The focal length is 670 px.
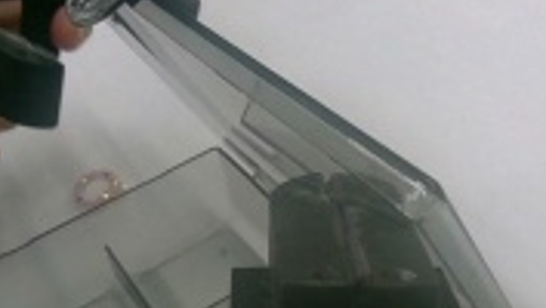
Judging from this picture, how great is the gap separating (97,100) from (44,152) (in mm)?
54

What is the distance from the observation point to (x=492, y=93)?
1.199 ft

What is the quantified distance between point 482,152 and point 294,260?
26.2cm

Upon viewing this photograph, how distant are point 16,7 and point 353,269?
0.246m

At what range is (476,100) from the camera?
364 mm

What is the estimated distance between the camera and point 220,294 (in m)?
0.281

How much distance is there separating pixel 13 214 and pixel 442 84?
0.241m

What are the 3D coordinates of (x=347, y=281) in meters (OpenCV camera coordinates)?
(0.009, 0.016, 0.081)

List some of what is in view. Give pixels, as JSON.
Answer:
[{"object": "transparent lid", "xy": [291, 118]}]

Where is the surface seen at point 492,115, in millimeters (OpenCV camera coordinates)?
(114, -19, 351)

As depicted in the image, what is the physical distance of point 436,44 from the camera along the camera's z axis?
0.413m

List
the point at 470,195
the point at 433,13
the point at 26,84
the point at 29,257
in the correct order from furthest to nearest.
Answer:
1. the point at 433,13
2. the point at 470,195
3. the point at 29,257
4. the point at 26,84

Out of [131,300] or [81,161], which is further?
[81,161]

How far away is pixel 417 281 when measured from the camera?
80 mm

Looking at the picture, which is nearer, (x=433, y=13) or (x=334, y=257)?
(x=334, y=257)

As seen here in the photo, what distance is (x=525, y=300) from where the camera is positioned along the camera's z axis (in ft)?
0.836

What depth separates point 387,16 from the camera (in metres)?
0.450

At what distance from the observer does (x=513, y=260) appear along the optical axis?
0.272 m
